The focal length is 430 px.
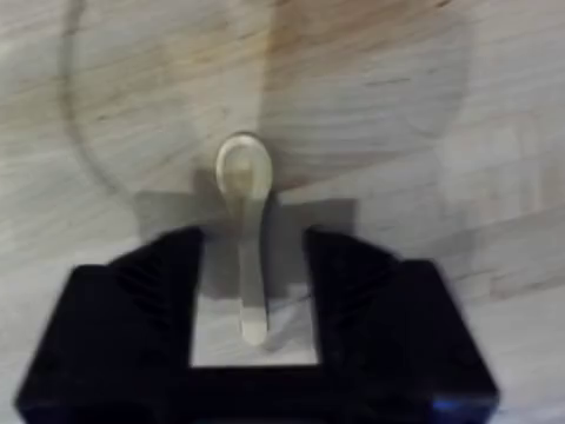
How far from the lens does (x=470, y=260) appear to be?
0.220 meters

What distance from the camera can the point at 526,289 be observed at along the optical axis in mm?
229

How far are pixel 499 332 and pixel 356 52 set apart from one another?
6.58 inches

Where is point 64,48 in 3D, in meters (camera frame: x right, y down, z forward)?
(-0.088, -0.066, 0.167)

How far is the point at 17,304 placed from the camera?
21.5 centimetres

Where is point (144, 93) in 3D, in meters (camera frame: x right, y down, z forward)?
(-0.058, -0.050, 0.177)

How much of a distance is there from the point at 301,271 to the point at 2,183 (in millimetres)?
147

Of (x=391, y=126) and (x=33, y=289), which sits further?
(x=33, y=289)

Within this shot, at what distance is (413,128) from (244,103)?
0.074 m

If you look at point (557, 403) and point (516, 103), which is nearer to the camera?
point (516, 103)

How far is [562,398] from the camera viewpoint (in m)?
0.262

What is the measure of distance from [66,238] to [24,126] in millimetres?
55

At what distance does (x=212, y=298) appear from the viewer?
22.0 centimetres

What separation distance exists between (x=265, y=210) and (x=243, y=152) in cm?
3.0

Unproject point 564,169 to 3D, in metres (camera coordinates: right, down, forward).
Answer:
(0.126, -0.019, 0.203)

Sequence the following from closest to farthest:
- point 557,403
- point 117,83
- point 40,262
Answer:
1. point 117,83
2. point 40,262
3. point 557,403

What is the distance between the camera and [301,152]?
192 millimetres

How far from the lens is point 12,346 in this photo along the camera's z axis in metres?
0.226

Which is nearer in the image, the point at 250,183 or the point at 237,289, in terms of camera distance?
the point at 250,183

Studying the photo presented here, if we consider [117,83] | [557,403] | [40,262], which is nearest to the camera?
[117,83]

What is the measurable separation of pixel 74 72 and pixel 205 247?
0.097 meters

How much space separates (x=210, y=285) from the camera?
217 millimetres

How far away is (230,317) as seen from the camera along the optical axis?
226mm
